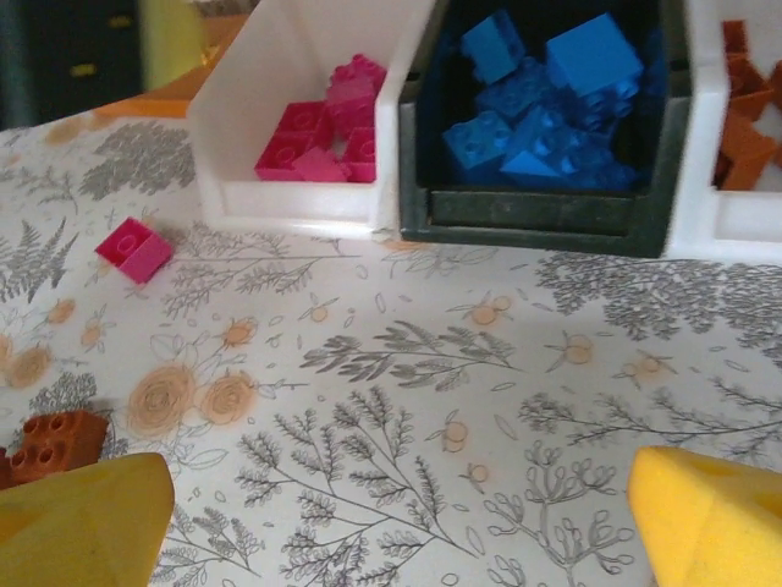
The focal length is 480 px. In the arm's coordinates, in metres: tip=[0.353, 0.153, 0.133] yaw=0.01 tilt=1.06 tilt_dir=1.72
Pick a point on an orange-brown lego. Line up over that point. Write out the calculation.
Orange-brown lego: pixel (55, 440)
Spot straight below the gripper: (471, 546)
Gap right in the image ≈ -0.200 m
Gap up in the image ≈ 0.052 m
Image right, in the arm's axes = (cos(yaw), sin(yaw)) = (cos(0.01), sin(0.01)) = (1.000, 0.010)
Image up, in the arm's axes = (-sin(yaw), cos(yaw)) = (-0.010, 1.000)
Move = gap right × image right + gap up × image up = -0.200 × (1.000, 0.010) + 0.052 × (-0.010, 1.000) = (-0.201, 0.050) m
Target = tip + move = (0.353, 0.153) + (-0.201, 0.050) = (0.152, 0.203) m
Distance to move = √((-0.201)² + 0.050²) = 0.207 m
Already lined up (within 0.02 m)? 0.207 ≥ 0.02, so no
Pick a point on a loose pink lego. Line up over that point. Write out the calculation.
Loose pink lego: pixel (135, 248)
Spot straight below the gripper: (471, 546)
Gap right in the image ≈ -0.190 m
Gap up in the image ≈ 0.171 m
Image right, in the arm's axes = (cos(yaw), sin(yaw)) = (cos(0.01), sin(0.01)) = (1.000, 0.010)
Image up, in the arm's axes = (-sin(yaw), cos(yaw)) = (-0.010, 1.000)
Move = gap right × image right + gap up × image up = -0.190 × (1.000, 0.010) + 0.171 × (-0.010, 1.000) = (-0.192, 0.169) m
Target = tip + move = (0.353, 0.153) + (-0.192, 0.169) = (0.161, 0.322) m
Distance to move = √((-0.192)² + 0.169²) = 0.256 m
Already lined up (within 0.02 m)? 0.256 ≥ 0.02, so no
